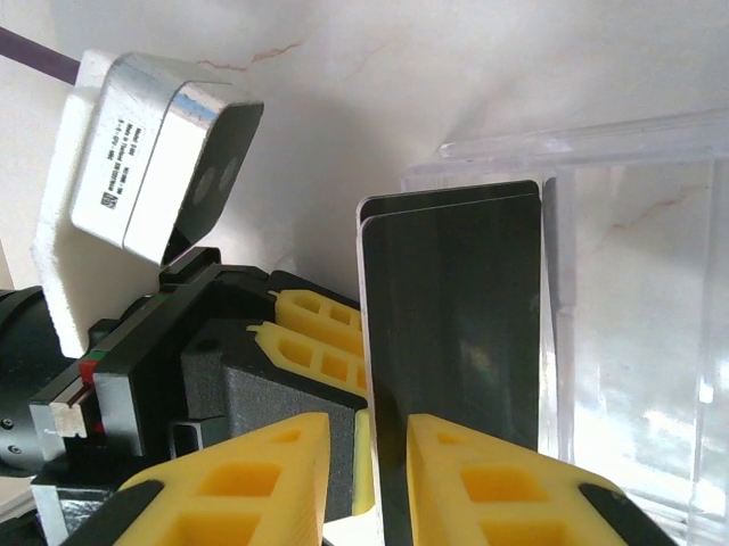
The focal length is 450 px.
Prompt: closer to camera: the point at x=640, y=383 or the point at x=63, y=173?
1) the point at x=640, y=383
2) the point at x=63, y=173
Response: 2) the point at x=63, y=173

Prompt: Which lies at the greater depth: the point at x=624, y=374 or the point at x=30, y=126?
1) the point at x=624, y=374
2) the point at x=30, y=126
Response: 2) the point at x=30, y=126

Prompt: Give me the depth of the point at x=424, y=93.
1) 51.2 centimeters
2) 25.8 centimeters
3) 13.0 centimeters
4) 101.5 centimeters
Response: 3) 13.0 centimeters

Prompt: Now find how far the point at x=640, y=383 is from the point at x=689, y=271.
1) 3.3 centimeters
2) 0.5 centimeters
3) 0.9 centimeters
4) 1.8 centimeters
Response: 1) 3.3 centimeters

